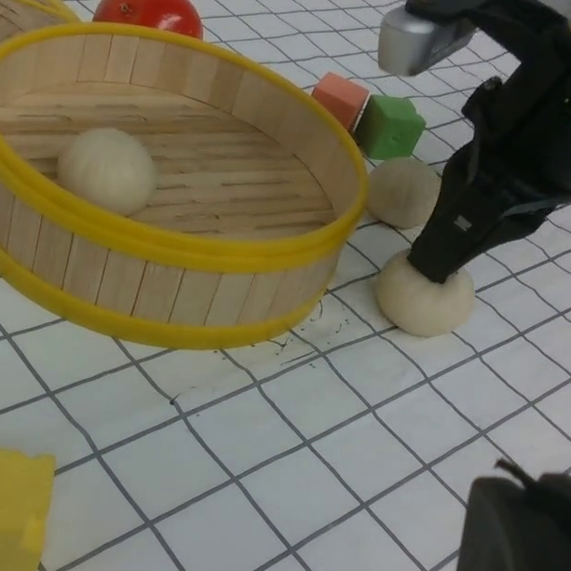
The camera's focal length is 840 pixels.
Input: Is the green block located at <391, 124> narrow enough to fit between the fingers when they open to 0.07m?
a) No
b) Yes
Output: b
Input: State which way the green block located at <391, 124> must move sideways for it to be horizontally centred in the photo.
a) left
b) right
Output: a
